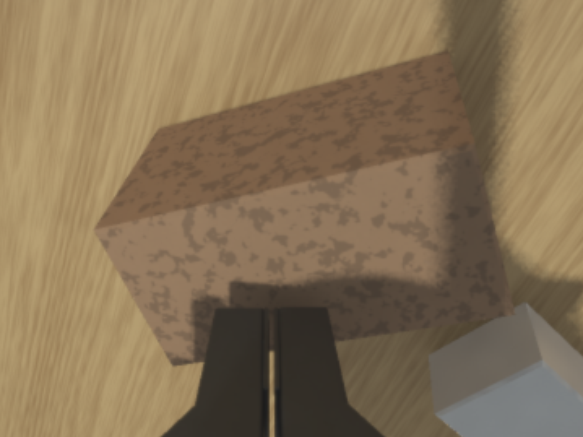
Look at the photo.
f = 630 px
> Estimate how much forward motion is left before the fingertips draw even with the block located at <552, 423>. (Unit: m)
around 0.014 metres
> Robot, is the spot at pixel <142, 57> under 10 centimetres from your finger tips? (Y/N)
Y
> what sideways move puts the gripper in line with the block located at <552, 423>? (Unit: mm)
75 millimetres to the right
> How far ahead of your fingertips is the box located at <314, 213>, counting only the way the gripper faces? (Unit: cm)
around 0.9 centimetres
